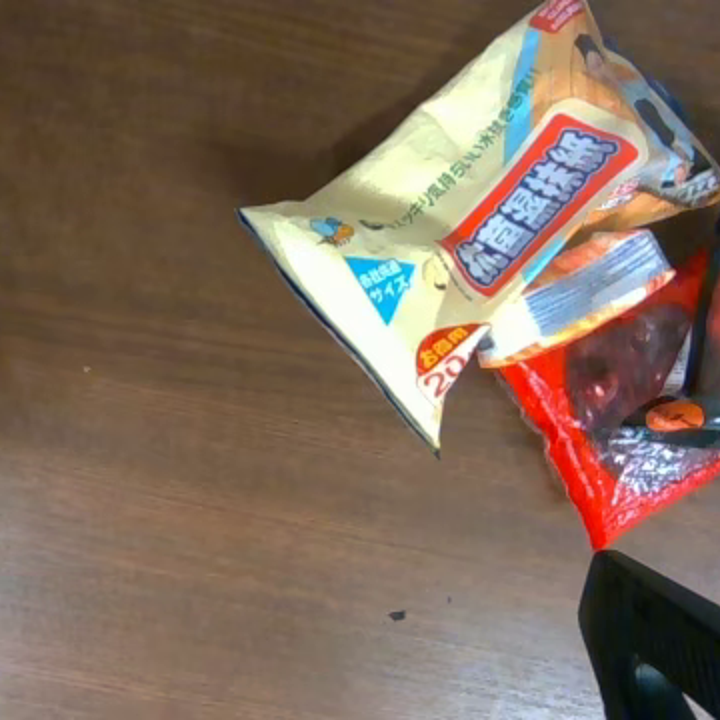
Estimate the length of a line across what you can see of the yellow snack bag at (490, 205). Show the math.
True size ≈ 18.0 cm
Edge pixels: (334, 333), (645, 81)
Size in the image = √((645 − 334)² + (333 − 81)²) = 400 px
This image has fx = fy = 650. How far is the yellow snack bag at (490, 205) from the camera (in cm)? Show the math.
Distance = focal length × true size ÷ size in the image = 650 × 18.0 ÷ 400 = 29.2 cm
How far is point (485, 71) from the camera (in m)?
0.30
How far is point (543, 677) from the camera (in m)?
0.34
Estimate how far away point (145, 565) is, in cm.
34.1
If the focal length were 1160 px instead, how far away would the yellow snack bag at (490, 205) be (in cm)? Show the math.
Distance = focal length × true size ÷ size in the image = 1160 × 18.0 ÷ 400 = 52.2 cm
